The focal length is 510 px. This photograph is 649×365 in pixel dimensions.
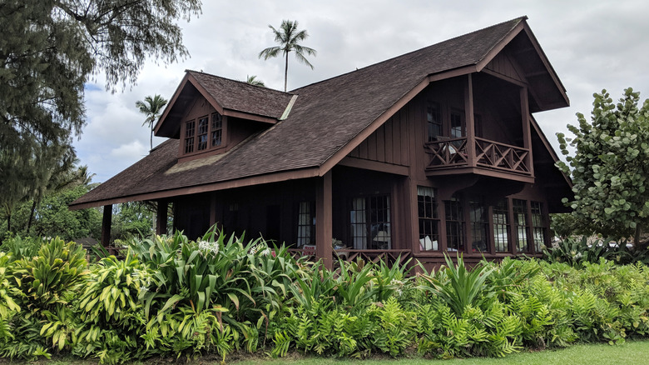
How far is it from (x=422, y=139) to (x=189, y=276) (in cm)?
922

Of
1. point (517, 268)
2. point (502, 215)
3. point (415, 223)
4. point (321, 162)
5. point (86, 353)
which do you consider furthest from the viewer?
point (502, 215)

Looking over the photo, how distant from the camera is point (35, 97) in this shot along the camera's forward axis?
16219 millimetres

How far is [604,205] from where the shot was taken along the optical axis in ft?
45.9

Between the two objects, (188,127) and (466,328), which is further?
(188,127)

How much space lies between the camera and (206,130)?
1756 centimetres

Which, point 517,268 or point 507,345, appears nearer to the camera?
point 507,345

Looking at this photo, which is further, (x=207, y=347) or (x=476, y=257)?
(x=476, y=257)

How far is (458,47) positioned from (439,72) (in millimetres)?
2582

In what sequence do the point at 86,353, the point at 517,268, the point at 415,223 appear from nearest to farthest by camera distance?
the point at 86,353 → the point at 517,268 → the point at 415,223

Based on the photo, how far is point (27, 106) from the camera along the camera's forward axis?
54.0 feet

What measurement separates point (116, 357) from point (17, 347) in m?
1.35

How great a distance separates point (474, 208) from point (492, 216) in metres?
0.81

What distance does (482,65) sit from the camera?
503 inches

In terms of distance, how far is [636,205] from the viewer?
45.1 feet

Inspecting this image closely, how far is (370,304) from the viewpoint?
22.6ft

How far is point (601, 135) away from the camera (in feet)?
45.9

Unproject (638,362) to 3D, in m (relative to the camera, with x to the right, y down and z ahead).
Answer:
(3.96, 2.26, 6.41)

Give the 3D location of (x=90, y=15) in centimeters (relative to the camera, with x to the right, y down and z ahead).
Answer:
(-824, -587, 1789)

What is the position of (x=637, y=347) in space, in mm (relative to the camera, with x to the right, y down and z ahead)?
(4528, 2388, 7355)

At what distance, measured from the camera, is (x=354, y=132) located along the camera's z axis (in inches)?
437

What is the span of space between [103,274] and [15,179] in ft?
44.8

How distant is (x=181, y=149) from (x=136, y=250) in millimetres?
11874
